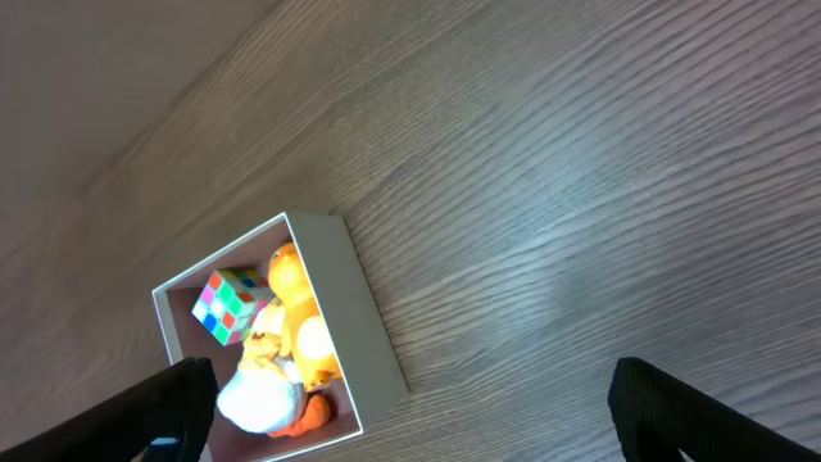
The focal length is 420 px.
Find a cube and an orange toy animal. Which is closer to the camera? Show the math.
Cube: pixel (237, 294), depth ≈ 42.5 cm
Orange toy animal: pixel (305, 338), depth ≈ 37.0 cm
Compare the depths: 37.0 < 42.5
Closer to the camera: orange toy animal
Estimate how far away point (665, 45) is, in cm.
32.5
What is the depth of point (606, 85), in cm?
34.2
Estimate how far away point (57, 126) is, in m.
0.52
